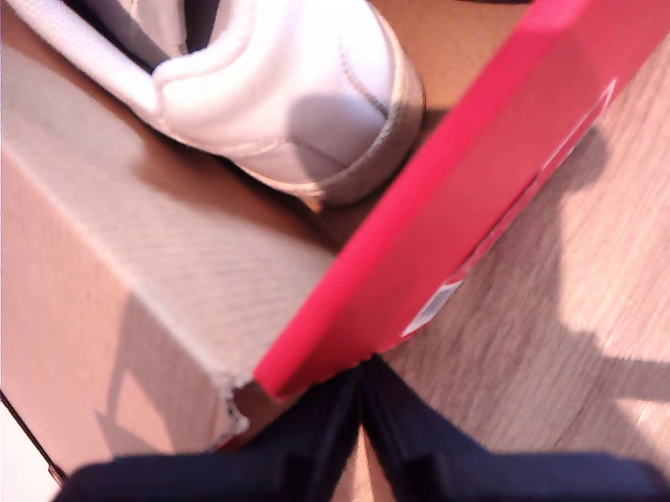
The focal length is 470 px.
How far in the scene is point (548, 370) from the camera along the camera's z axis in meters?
0.168

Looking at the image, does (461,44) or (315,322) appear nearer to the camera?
(315,322)

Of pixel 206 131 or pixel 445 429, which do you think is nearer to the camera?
pixel 445 429

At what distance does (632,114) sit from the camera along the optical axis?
15.9 cm

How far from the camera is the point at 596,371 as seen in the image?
0.162m

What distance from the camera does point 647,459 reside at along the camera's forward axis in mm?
156

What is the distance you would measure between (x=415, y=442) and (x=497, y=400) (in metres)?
0.105

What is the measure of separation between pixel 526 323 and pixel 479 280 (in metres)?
0.022

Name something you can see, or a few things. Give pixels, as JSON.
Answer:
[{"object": "red shoebox", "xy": [440, 209]}]

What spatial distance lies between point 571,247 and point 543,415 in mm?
60

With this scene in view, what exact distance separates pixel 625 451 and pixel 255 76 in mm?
163

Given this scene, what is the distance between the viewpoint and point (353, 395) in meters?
0.109

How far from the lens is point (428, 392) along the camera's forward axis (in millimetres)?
185

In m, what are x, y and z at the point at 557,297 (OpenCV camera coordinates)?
(0.074, 0.013, 0.167)

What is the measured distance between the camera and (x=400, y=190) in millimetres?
74

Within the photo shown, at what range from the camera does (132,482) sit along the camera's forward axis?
0.179ft

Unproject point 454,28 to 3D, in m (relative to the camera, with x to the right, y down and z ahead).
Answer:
(0.039, -0.084, 0.172)

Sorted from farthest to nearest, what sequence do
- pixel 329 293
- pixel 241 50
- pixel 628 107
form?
1. pixel 628 107
2. pixel 241 50
3. pixel 329 293
